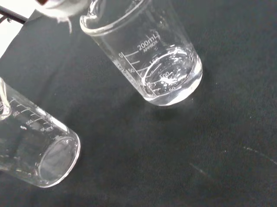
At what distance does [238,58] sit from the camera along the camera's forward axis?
0.229 meters

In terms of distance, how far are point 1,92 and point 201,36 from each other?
0.627 feet

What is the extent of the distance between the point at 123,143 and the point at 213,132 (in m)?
0.084

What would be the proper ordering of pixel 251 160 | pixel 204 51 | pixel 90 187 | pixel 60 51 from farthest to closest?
pixel 60 51, pixel 204 51, pixel 90 187, pixel 251 160

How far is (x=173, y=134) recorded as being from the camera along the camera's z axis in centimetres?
21.8

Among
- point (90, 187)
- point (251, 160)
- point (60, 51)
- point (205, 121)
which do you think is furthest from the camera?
point (60, 51)

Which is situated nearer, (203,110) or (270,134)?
(270,134)

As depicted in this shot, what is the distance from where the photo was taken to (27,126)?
0.223m

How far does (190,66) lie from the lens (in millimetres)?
223

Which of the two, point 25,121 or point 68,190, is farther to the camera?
point 68,190

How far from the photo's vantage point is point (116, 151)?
0.790 ft

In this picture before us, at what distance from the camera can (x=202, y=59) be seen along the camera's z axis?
0.823 feet

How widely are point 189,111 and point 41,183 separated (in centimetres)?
15.1

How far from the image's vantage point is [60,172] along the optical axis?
252 mm

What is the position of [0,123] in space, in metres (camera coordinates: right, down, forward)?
(-0.106, 0.015, 0.203)

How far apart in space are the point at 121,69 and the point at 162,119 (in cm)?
5.7

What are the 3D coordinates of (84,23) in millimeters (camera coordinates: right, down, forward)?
(-43, -63, 207)

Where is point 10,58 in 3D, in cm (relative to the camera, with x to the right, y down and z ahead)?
(-25.9, -9.1, 53.4)

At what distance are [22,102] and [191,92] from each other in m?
0.144

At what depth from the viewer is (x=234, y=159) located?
7.10 inches

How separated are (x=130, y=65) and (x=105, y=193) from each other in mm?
108

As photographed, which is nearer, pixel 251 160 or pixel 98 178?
pixel 251 160

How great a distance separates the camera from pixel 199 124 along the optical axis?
211 millimetres
